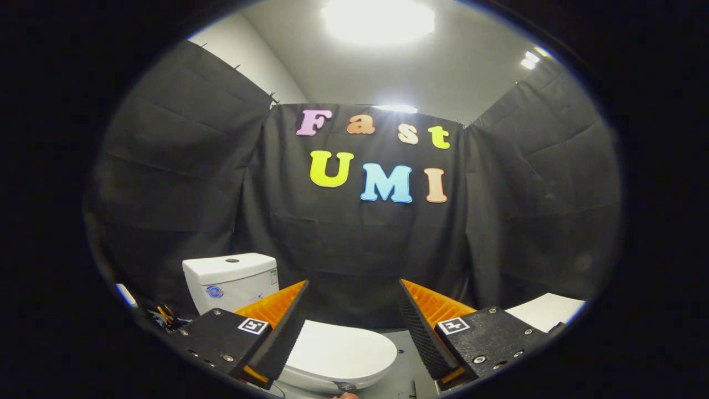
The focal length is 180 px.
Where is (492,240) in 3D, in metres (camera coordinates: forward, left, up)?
(0.881, -0.815, -0.234)

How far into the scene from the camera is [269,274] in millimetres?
559

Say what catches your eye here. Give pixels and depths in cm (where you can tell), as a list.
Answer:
- tank [230, 280]: 36.8 cm
- closed toilet lid [340, 352]

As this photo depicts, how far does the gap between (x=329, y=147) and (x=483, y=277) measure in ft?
5.17

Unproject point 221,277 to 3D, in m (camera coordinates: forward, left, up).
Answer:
(0.340, 0.364, -0.213)

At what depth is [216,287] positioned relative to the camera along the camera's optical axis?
12.38 inches

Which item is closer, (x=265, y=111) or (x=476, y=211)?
(x=476, y=211)

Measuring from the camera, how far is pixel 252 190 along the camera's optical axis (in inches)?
48.20

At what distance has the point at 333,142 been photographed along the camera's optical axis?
1464mm

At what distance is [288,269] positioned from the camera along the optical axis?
112.1 centimetres

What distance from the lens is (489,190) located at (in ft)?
3.36

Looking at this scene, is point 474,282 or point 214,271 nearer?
point 214,271

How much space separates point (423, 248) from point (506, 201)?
2.250 ft

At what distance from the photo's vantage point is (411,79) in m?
2.38

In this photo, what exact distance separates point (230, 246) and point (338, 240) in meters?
0.83

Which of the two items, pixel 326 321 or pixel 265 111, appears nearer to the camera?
pixel 326 321

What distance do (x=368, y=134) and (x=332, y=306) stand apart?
1.61 metres

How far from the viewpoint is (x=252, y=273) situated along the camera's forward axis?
1.530ft
